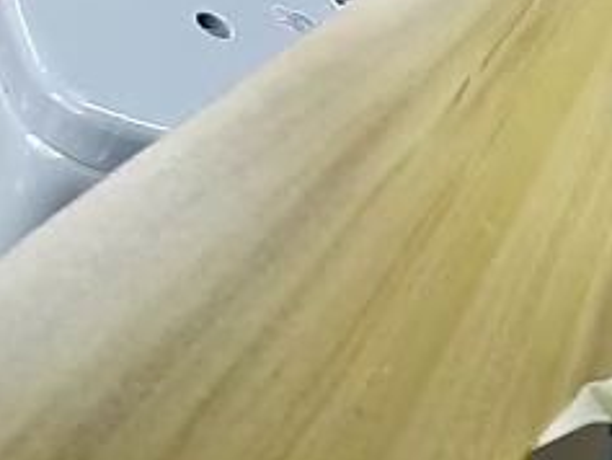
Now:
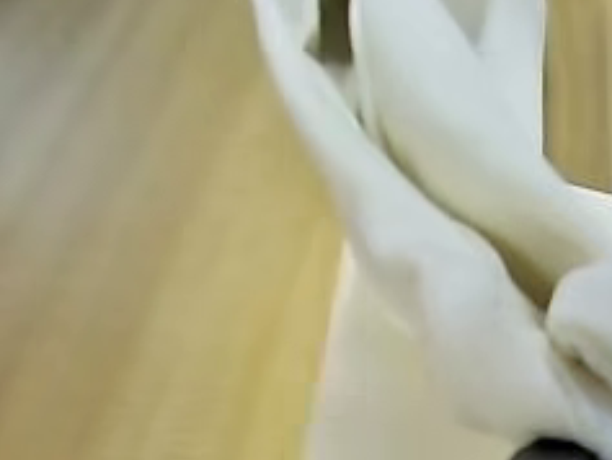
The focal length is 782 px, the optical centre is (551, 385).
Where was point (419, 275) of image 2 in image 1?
moved
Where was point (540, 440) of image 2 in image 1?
on the gripper
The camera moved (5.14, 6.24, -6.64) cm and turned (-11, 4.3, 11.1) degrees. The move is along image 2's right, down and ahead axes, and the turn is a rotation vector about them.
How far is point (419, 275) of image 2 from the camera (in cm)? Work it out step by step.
Match in image 1: it moved, so can't triangulate
Depth by eye ~ 9.5 cm
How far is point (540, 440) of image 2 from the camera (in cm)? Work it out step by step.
Match in image 1: it moves with the camera, so can't triangulate
Depth by eye ~ 8.7 cm
